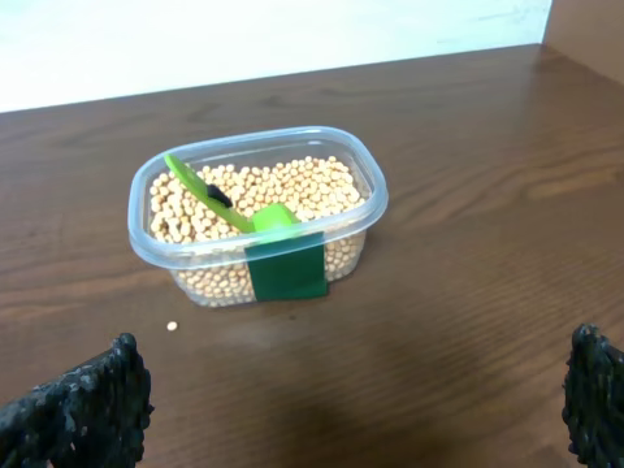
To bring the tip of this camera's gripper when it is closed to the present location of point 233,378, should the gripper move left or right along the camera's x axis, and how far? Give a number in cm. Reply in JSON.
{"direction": "left", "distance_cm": 5.3}

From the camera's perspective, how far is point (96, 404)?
0.270ft

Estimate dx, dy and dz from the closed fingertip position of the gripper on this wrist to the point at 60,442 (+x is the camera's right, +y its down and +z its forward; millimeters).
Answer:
(-50, 1, -20)

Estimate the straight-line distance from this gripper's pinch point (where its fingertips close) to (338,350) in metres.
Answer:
0.167

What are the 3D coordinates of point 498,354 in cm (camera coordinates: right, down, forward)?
(11.2, 7.2, 24.4)

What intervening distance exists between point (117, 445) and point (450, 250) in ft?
0.876

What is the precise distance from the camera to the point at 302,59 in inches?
23.12

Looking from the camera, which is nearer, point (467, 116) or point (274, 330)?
point (274, 330)

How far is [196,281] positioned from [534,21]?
0.676 meters

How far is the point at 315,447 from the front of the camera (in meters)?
0.216

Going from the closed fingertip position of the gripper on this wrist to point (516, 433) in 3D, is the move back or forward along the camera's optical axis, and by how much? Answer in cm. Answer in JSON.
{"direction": "forward", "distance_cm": 11.5}

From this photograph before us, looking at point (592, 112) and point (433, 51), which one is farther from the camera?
point (433, 51)

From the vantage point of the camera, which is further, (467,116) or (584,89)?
(584,89)

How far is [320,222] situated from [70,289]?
19.6 centimetres

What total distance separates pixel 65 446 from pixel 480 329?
9.32 inches

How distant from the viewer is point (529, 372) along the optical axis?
9.20 inches

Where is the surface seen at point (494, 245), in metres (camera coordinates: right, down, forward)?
(0.140, 0.008, 0.312)

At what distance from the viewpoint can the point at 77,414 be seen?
0.077m

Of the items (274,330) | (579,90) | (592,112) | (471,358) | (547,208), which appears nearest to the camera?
(471,358)

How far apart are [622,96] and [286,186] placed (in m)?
0.455

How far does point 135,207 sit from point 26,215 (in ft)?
0.624

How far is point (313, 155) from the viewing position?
323mm

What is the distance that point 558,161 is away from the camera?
1.268 ft

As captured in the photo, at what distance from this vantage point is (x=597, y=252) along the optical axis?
0.296 m

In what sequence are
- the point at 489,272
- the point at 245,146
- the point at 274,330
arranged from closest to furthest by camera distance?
the point at 274,330
the point at 489,272
the point at 245,146

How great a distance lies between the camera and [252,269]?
0.834 ft

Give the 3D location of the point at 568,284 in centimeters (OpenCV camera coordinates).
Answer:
(17.9, 3.5, 27.8)
